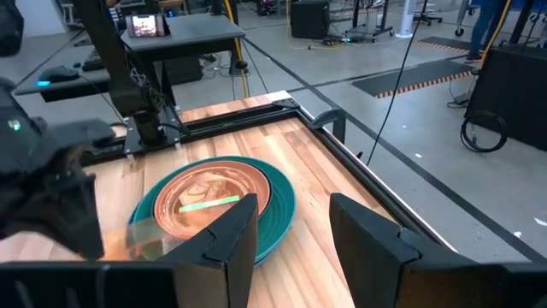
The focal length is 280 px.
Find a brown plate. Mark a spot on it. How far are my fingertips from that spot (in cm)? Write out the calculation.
Where the fingertips would meet: at (298, 201), depth: about 10.9 cm
Brown plate: at (209, 186), depth: about 48.8 cm
Forward = object depth - fingertip depth = 48.8 - 10.9 = 37.9 cm
Right of the fingertips: about -12.0 cm
Down from the fingertips: about 3.8 cm
Straight-line distance = sqrt(forward^2 + right^2 + down^2) = sqrt(37.9^2 + (-12.0)^2 + 3.8^2) = 39.9 cm
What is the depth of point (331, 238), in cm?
41.3
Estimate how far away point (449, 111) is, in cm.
229.0
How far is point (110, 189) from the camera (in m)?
0.537
